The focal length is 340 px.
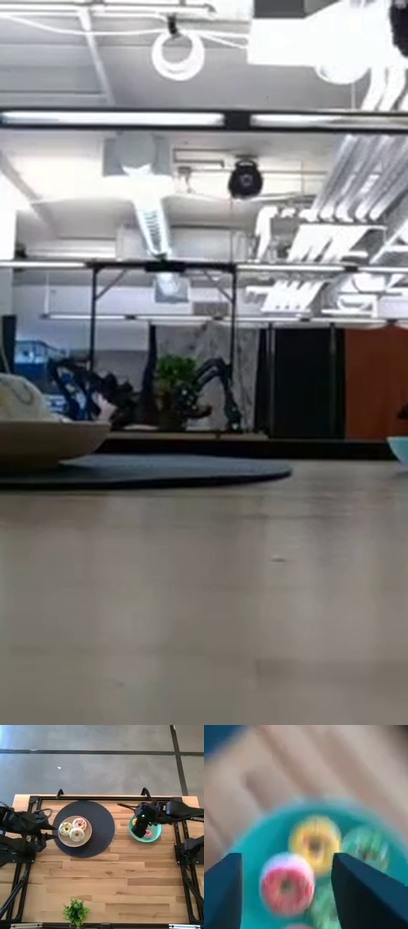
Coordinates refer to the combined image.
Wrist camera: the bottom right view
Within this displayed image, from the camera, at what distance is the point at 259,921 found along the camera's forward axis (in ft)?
0.948

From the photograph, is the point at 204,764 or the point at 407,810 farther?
the point at 407,810

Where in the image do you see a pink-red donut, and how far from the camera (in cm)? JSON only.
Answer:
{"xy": [285, 884], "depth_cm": 28.3}

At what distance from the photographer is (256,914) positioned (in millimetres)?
288

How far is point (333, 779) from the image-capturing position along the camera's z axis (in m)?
0.329

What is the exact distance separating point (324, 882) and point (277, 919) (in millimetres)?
52

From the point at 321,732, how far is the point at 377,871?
0.260 meters

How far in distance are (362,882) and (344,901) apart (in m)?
0.015

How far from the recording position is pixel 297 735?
324 millimetres

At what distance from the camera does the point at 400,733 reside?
1.163ft

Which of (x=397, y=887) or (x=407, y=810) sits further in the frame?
(x=407, y=810)

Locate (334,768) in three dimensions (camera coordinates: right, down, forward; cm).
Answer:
(2.7, -5.7, 33.1)

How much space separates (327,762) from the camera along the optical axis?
32.9cm

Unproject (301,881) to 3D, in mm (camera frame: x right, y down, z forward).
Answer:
(-5, 45, 284)

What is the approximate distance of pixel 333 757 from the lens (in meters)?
0.332

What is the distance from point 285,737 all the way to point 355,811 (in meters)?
0.097

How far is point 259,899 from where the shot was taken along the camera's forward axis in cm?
29.0

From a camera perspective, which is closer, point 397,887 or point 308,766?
point 397,887
